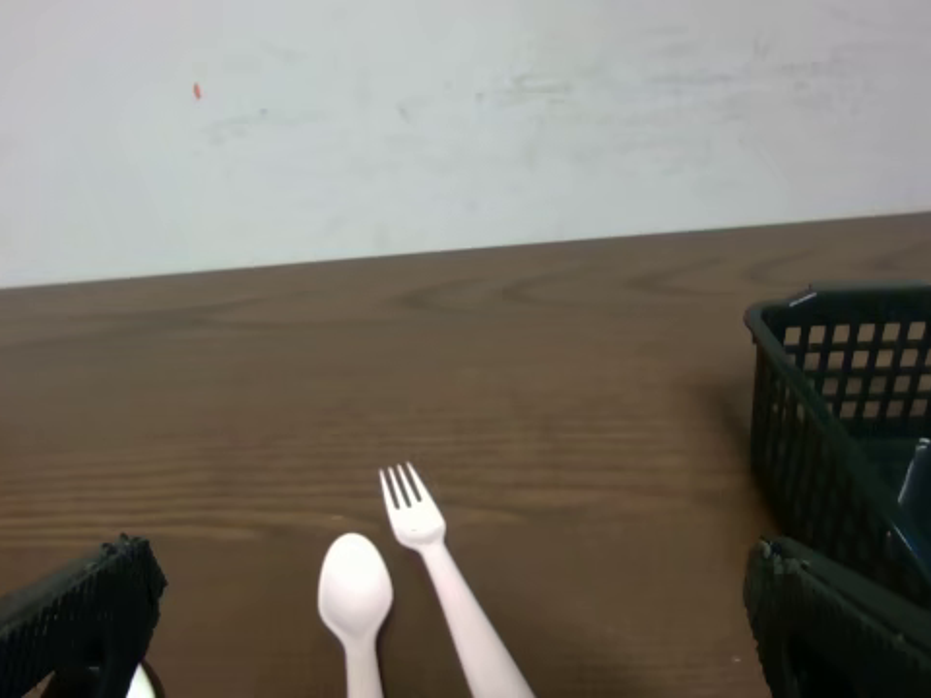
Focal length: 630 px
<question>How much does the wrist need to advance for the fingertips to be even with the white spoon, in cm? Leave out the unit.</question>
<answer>13.1</answer>
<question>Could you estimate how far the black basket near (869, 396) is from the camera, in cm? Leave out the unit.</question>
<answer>32.4</answer>
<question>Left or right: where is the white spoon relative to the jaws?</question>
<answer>left</answer>
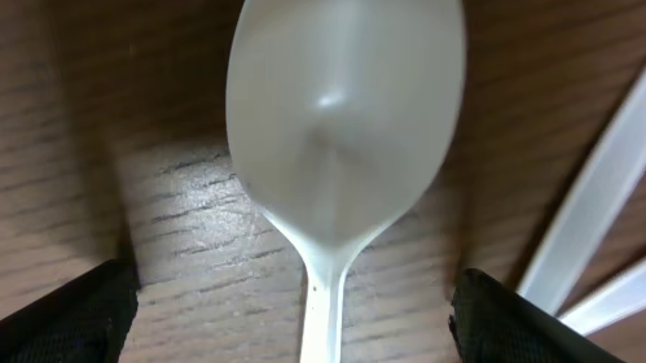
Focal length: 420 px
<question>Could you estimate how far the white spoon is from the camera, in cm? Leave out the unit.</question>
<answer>7.7</answer>
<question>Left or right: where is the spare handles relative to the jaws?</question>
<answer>right</answer>
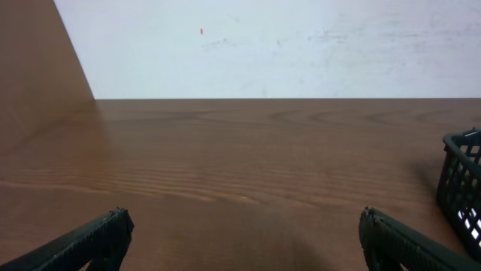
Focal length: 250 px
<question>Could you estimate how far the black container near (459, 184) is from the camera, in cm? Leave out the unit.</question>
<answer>25.6</answer>
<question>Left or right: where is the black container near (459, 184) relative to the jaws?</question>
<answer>right</answer>
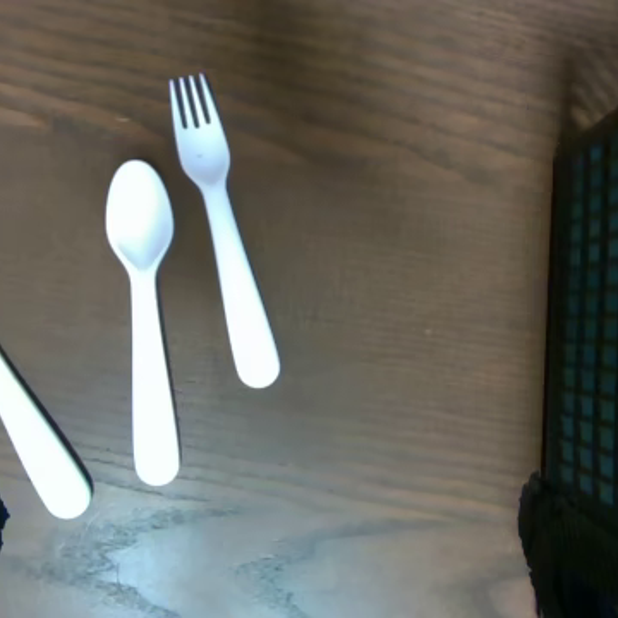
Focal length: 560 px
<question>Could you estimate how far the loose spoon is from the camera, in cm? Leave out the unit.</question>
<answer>28.3</answer>
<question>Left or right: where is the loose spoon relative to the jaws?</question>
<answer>left</answer>
